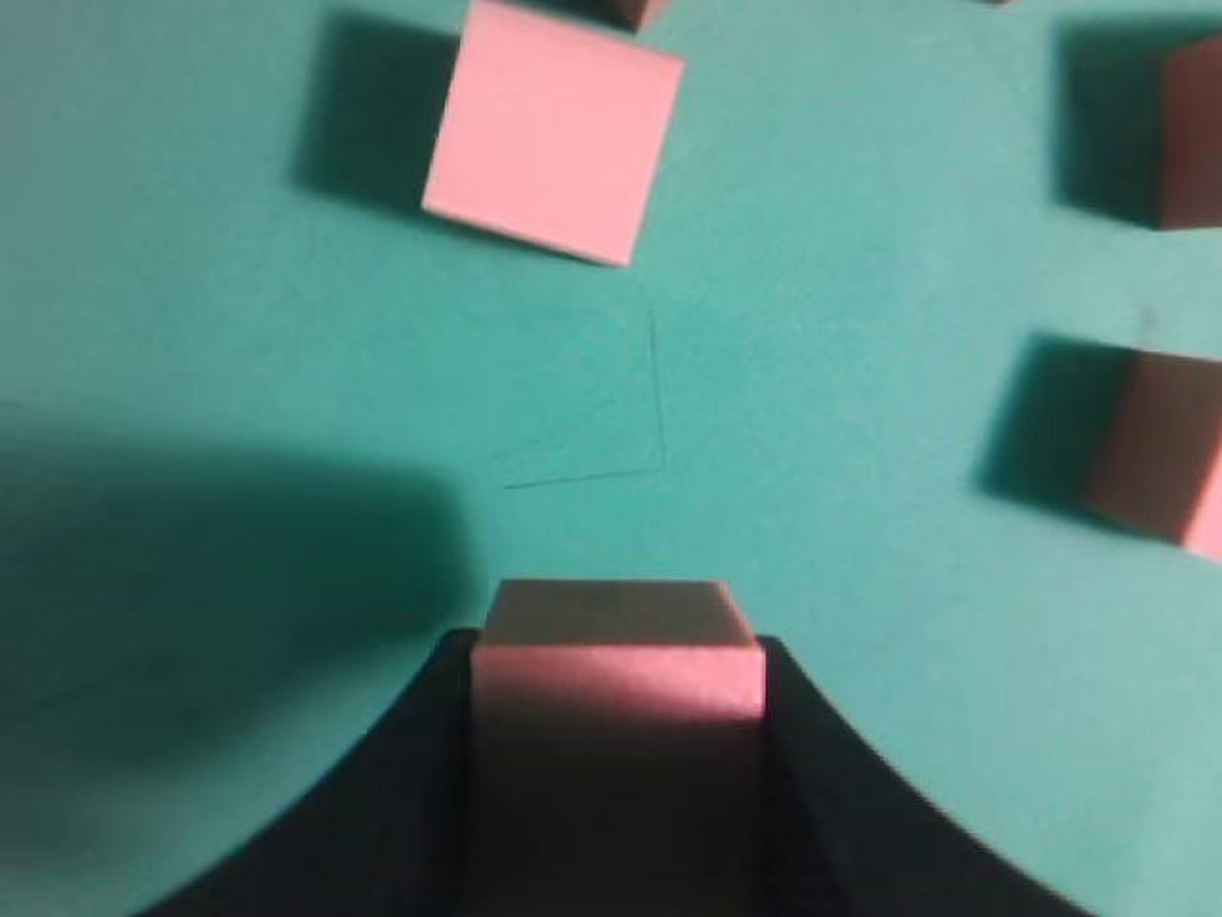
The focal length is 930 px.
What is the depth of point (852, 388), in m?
0.165
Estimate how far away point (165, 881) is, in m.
0.173
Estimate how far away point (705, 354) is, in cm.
16.3
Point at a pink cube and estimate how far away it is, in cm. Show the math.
Location: (558, 109)
Endpoints: (448, 104), (655, 162)
Apparent size = √((655 − 448)² + (162 − 104)²) = 215 px
Physical size ≈ 2.9 cm
Distance from the camera = focal length × physical size / apparent size = 930 × 2.9 / 215 = 12.5 cm
